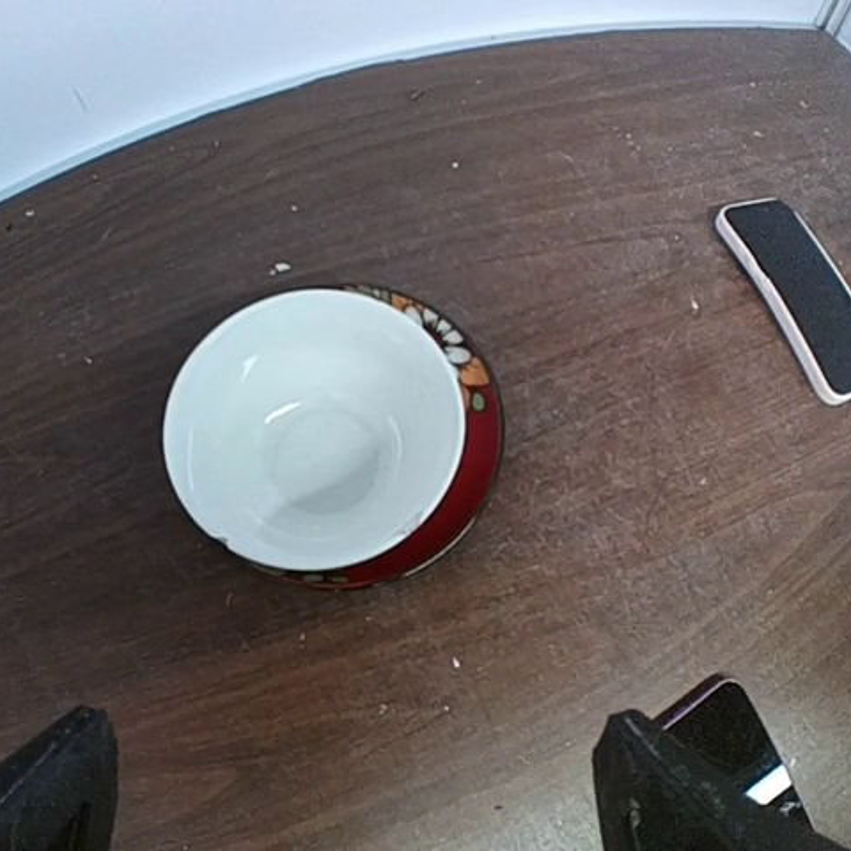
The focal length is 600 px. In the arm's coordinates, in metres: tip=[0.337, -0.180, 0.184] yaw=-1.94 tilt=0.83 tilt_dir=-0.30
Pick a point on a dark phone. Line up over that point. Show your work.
Dark phone: pixel (715, 718)
Where the gripper would land: (383, 711)
Offset right in the image ≈ 0.162 m
Offset up in the image ≈ -0.018 m
Image right, in the arm's axes = (cos(yaw), sin(yaw)) = (cos(-1.94), sin(-1.94)) = (-0.361, -0.933)
Image up, in the arm's axes = (-sin(yaw), cos(yaw)) = (0.933, -0.361)
Move = offset right × image right + offset up × image up = 0.162 × (-0.361, -0.933) + (-0.018) × (0.933, -0.361) = (-0.075, -0.145) m
Goal = tip + move = (0.337, -0.180) + (-0.075, -0.145) = (0.262, -0.325) m
Distance to move = √((-0.075)² + (-0.145)²) = 0.163 m
Lined up before the move (within 0.02 m)? 0.163 ≥ 0.02, so no
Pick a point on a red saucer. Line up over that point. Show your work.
Red saucer: pixel (408, 566)
Where the gripper would land: (383, 711)
Offset right in the image ≈ 0.012 m
Offset up in the image ≈ 0.064 m
Image right, in the arm's axes = (cos(yaw), sin(yaw)) = (cos(-1.94), sin(-1.94)) = (-0.361, -0.933)
Image up, in the arm's axes = (-sin(yaw), cos(yaw)) = (0.933, -0.361)
Move = offset right × image right + offset up × image up = 0.012 × (-0.361, -0.933) + 0.064 × (0.933, -0.361) = (0.055, -0.034) m
Goal = tip + move = (0.337, -0.180) + (0.055, -0.034) = (0.392, -0.214) m
Distance to move = √(0.055² + (-0.034)²) = 0.065 m
Lined up before the move (within 0.02 m)? 0.065 ≥ 0.02, so no
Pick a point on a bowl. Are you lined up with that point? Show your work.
Bowl: pixel (312, 429)
Where the gripper would land: (383, 711)
Offset right in the image ≈ -0.030 m
Offset up in the image ≈ 0.126 m
Image right, in the arm's axes = (cos(yaw), sin(yaw)) = (cos(-1.94), sin(-1.94)) = (-0.361, -0.933)
Image up, in the arm's axes = (-sin(yaw), cos(yaw)) = (0.933, -0.361)
Move = offset right × image right + offset up × image up = -0.030 × (-0.361, -0.933) + 0.126 × (0.933, -0.361) = (0.128, -0.017) m
Goal = tip + move = (0.337, -0.180) + (0.128, -0.017) = (0.465, -0.197) m
Distance to move = √(0.128² + (-0.017)²) = 0.129 m
Lined up (within 0.02 m)? 0.129 ≥ 0.02, so no
